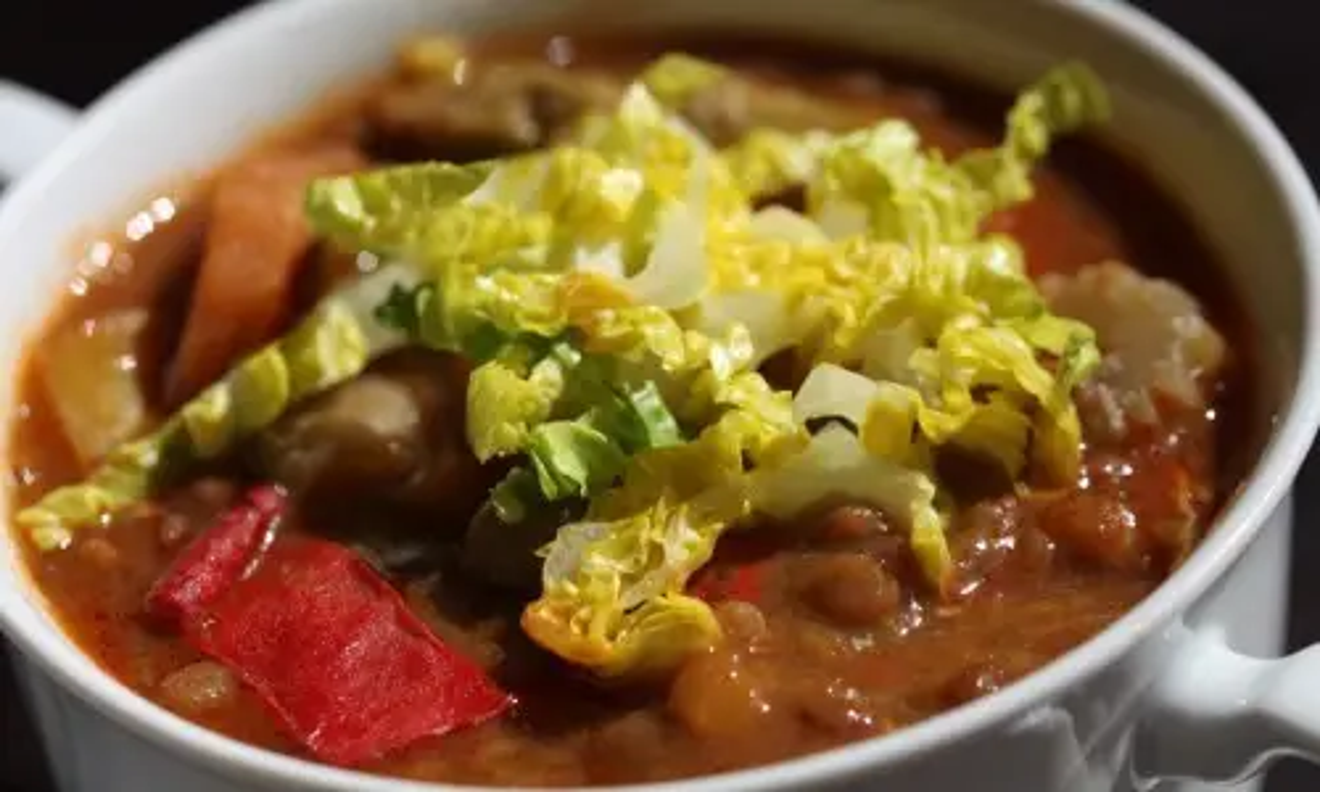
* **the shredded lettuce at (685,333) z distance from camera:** 10.5 inches
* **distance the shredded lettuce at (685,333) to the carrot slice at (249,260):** 1.8 inches
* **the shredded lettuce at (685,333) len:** 3.5 inches
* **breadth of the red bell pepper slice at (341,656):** 0.6 inches
